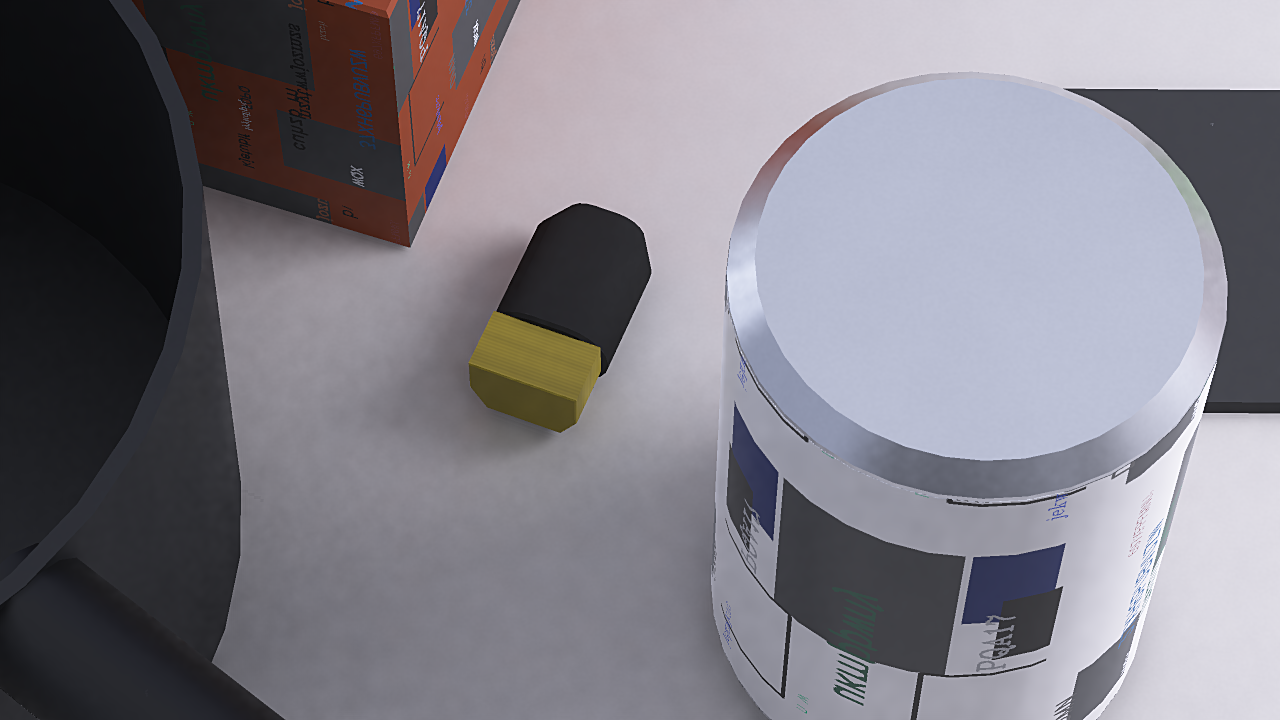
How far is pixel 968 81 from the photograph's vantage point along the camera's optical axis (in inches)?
21.84

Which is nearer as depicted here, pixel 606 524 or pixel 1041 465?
pixel 1041 465

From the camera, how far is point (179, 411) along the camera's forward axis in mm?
556

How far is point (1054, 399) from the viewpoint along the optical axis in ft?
1.728

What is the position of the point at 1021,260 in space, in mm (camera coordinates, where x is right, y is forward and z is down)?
(56, 539, -15)

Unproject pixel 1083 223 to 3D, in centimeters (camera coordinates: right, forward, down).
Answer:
(6.6, 54.2, -2.0)

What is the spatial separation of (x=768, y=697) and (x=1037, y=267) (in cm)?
10.7

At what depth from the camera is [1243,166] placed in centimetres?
67.4

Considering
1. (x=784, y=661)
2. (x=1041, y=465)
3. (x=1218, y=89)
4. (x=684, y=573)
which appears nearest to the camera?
(x=1041, y=465)

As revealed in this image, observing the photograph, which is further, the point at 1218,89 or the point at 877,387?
the point at 1218,89

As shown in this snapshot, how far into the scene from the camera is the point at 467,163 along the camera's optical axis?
678 mm

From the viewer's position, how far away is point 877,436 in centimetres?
52.4

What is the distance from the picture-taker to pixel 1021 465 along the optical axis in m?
0.522

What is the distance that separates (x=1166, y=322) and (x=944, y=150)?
43 mm

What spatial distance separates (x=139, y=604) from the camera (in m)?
0.572

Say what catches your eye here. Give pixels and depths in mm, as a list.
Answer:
- can (956, 403): 526 mm

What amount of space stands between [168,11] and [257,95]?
2.3 centimetres

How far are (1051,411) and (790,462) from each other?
40mm
